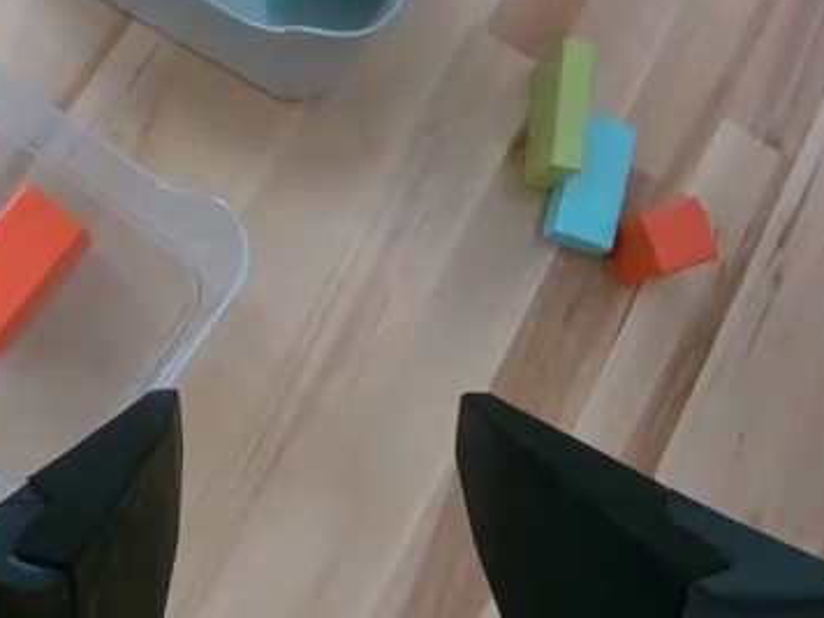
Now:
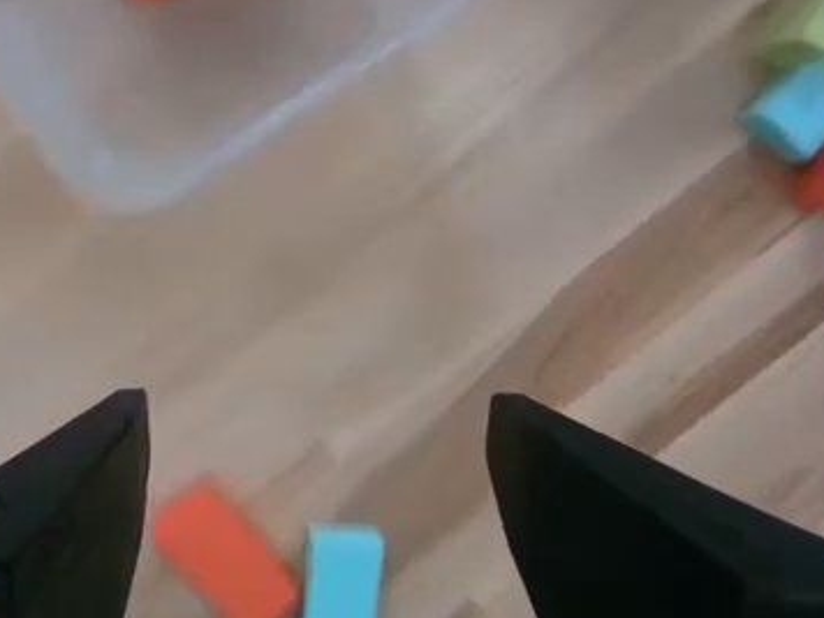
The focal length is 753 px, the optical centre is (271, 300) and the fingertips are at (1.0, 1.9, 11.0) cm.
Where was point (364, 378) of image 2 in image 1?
[323, 598]
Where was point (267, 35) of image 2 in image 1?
[118, 335]
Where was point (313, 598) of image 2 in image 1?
out of view
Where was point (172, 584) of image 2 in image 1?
out of view
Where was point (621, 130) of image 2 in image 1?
[453, 284]
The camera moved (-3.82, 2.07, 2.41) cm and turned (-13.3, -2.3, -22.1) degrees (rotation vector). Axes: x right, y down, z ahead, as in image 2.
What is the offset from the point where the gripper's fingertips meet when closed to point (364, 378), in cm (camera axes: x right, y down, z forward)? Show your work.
Same point in image 1: (323, 598)
Lens distortion: small
Corrected for the turn = (323, 598) rotated by (13.3, 2.3, 22.1) degrees = (272, 417)
Disparity in x = 272 − 364 = -92 px
Pixels from centre = 272 − 271 = 1 px
Depth = (focal length × move right − pixels from centre × move ahead) ÷ disparity = (753 × (-3.82) − 1 × 2.41) ÷ (-92) = (-2876.46 − 2.41) ÷ (-92) = -2878.87 ÷ (-92) = 31.3 cm
Right of the camera = (x − centre x) × depth ÷ focal length = (364 − 271) × 31.3 ÷ 753 = 3.9 cm
Down from the camera = (y − centre y) × depth ÷ focal length = (378 − 300) × 31.3 ÷ 753 = 3.2 cm
From the fingertips = (right, down, depth) − fingertips = (3.9, 3.2, 31.3) − (1.0, 1.9, 11.0) = (2.9, 1.3, 20.3) cm
If I closed now, would that point be between the fingertips? no
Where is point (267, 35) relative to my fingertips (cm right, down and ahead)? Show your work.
Same point in image 1: (118, 335)
Lens distortion: small
Corrected for the turn = (118, 335) rotated by (13.3, 2.3, 22.1) degrees = (177, 107)
Disparity in x = 177 − 267 = -90 px
Pixels from centre = 177 − 271 = -94 px
Depth = (focal length × move right − pixels from centre × move ahead) ÷ disparity = (753 × (-3.82) − (-94) × 2.41) ÷ (-90) = (-2876.46 − (-226.54)) ÷ (-90) = -2649.92 ÷ (-90) = 29.4 cm
Right of the camera = (x − centre x) × depth ÷ focal length = (267 − 271) × 29.4 ÷ 753 = -0.2 cm
Down from the camera = (y − centre y) × depth ÷ focal length = (35 − 300) × 29.4 ÷ 753 = -10.3 cm
From the fingertips = (right, down, depth) − fingertips = (-0.2, -10.3, 29.4) − (1.0, 1.9, 11.0) = (-1.2, -12.2, 18.4) cm
If I closed now, would that point be between the fingertips? no
